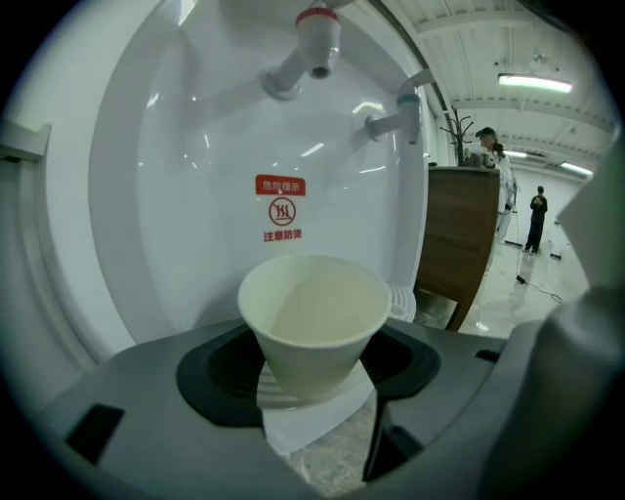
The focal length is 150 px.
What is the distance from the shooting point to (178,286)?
0.285 ft

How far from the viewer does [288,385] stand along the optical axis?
65 mm

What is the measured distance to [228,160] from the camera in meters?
0.088

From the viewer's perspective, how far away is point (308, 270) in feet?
0.267

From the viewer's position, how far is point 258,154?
3.88 inches

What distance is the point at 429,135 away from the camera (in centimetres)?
99.1

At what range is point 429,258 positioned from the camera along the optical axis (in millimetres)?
637

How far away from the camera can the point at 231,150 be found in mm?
87

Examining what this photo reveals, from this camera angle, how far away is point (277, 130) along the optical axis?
100 millimetres
